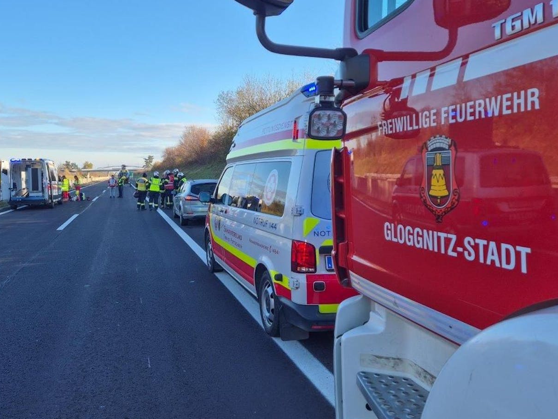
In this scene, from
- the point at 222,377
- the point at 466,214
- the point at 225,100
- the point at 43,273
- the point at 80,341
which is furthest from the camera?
the point at 225,100

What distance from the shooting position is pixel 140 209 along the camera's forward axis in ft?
74.6

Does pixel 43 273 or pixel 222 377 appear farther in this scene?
pixel 43 273

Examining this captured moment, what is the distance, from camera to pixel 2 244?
11805 mm

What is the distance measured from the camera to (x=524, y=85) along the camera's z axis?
1.61m

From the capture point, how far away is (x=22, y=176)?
24.6 meters

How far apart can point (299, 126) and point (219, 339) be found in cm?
233

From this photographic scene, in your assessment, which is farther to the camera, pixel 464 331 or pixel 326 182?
pixel 326 182

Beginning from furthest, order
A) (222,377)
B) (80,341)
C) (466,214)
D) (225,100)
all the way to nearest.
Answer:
(225,100) > (80,341) > (222,377) > (466,214)

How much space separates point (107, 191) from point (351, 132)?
49.1 m

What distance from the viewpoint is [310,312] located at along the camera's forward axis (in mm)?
4446

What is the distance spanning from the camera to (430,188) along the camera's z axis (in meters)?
2.05

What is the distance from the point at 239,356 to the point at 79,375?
144cm

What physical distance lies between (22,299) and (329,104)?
583cm

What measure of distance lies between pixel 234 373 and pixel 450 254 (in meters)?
2.84

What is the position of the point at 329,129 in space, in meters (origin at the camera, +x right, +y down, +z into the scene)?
(0.26, -0.41, 2.57)

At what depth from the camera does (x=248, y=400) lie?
149 inches

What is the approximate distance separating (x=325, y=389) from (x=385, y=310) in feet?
5.42

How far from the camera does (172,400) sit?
375cm

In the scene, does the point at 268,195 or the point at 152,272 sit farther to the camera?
the point at 152,272

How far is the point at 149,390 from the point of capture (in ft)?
12.9

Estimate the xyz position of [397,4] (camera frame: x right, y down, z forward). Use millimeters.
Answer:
(539, -940, 2307)

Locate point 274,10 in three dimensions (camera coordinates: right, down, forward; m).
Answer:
(-0.02, -0.94, 2.33)
